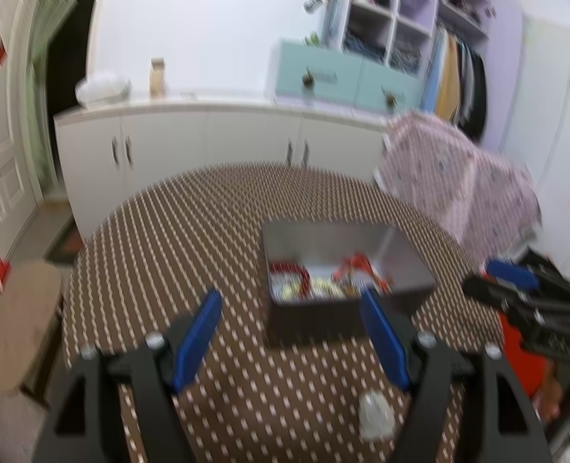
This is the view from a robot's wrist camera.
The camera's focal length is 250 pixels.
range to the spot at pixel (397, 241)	9.4 inches
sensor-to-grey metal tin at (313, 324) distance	6.6 inches
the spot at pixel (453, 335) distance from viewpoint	8.1 inches
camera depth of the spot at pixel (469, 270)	11.4 inches
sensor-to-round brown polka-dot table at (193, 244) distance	10.7 inches
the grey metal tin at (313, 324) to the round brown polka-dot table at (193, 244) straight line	6.7 inches
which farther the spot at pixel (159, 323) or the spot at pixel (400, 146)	the spot at pixel (400, 146)
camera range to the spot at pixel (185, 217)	12.3 inches
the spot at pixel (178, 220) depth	12.0 inches
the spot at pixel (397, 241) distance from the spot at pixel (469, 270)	6.9 inches
